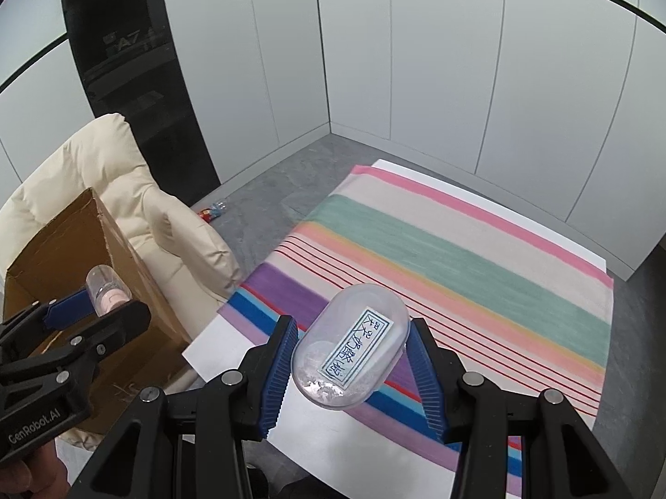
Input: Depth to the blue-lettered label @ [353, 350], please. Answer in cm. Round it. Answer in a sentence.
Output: The camera sees the blue-lettered label @ [353, 350] at a depth of 10 centimetres.
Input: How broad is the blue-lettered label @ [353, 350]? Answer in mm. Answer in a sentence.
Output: The span of the blue-lettered label @ [353, 350] from edge to edge is 13 millimetres.
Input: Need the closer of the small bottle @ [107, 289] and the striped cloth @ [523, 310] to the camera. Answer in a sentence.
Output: Of the small bottle @ [107, 289] and the striped cloth @ [523, 310], the one in front from the camera's view is the small bottle.
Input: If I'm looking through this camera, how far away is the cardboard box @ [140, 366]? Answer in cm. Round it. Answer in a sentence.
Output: From the lens, the cardboard box @ [140, 366] is about 29 centimetres away.
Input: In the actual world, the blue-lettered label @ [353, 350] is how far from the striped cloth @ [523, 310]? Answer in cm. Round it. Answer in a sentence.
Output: The blue-lettered label @ [353, 350] and the striped cloth @ [523, 310] are 36 centimetres apart.
